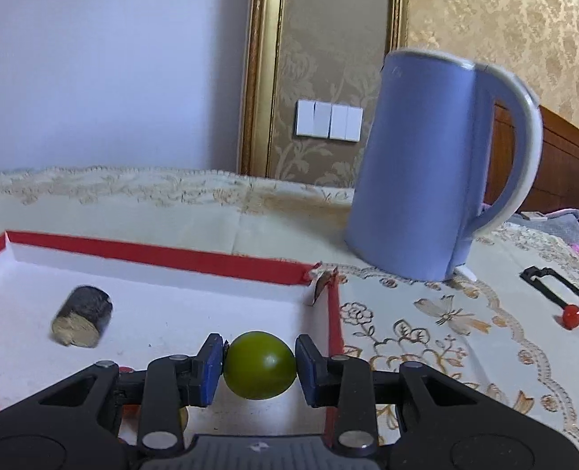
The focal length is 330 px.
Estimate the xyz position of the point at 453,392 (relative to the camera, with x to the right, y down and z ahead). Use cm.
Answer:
(4.4, 3.9, 7.2)

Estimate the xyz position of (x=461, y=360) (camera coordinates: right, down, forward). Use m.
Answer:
(0.134, 0.092, 0.219)

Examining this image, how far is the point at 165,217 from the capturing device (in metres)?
0.389

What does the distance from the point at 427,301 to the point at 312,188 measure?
1.021ft

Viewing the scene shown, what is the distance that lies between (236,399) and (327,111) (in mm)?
744

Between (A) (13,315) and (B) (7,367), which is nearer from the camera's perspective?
(B) (7,367)

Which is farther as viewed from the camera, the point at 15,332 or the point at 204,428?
the point at 15,332

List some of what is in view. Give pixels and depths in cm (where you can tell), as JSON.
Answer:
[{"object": "bench", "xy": [419, 322], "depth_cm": 26.0}, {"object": "red tray", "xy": [155, 254], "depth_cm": 25.0}, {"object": "green fruit", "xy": [259, 364], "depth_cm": 12.1}, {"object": "small red fruit", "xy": [571, 315]}]

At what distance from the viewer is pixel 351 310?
0.266m

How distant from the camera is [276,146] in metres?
0.808

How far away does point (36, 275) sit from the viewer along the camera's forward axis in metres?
0.240

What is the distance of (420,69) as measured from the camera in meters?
0.267

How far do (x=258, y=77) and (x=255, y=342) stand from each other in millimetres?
721

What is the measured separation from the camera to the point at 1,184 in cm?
46.5

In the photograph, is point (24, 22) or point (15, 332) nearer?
point (15, 332)

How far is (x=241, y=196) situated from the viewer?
48.3 cm

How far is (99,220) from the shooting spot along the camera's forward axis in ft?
1.178

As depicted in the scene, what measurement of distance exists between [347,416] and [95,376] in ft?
0.216
